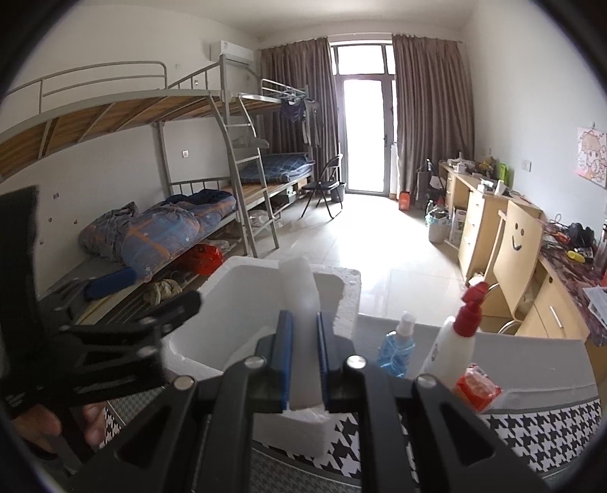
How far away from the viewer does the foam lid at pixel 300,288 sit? It's about 0.134 meters away.
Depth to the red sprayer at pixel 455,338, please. About 0.180 meters.
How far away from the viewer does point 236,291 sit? 0.285 meters or so.
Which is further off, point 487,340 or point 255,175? Point 255,175 is the more distant one.
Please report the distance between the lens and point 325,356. About 0.085 meters.
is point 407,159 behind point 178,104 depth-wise yes
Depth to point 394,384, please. Roughly 0.067 meters.
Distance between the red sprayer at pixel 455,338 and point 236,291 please Close to 0.256 meters.
